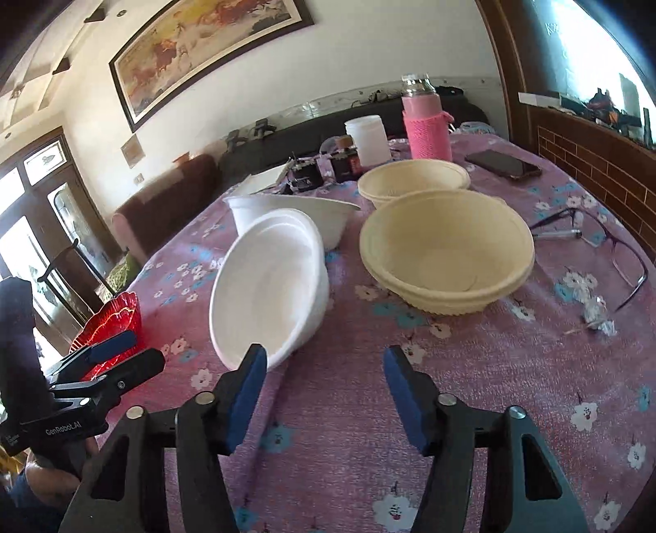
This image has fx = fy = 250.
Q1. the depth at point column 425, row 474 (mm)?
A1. About 100 millimeters.

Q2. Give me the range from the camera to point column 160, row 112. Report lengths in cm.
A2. About 146.8 centimeters.

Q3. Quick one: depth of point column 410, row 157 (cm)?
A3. About 48.4 centimeters.

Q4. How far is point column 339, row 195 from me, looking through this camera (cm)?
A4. About 41.4 centimeters.

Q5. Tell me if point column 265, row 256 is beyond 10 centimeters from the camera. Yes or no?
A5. Yes.

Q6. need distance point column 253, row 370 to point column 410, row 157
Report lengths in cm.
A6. About 54.4 centimeters.

